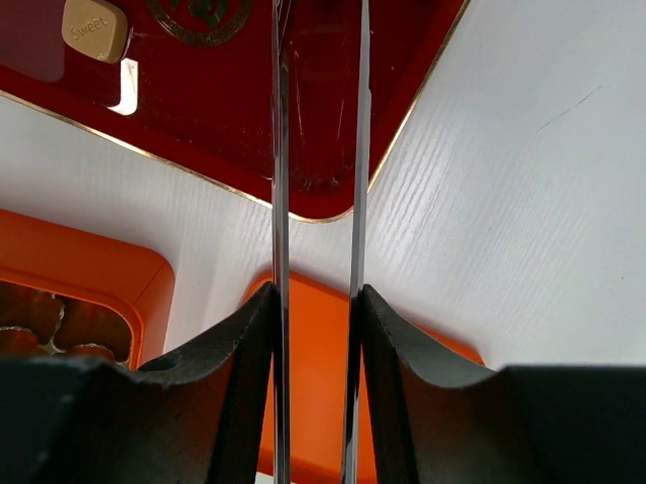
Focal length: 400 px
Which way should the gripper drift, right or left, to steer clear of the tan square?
Right.
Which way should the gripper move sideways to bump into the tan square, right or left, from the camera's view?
Left.
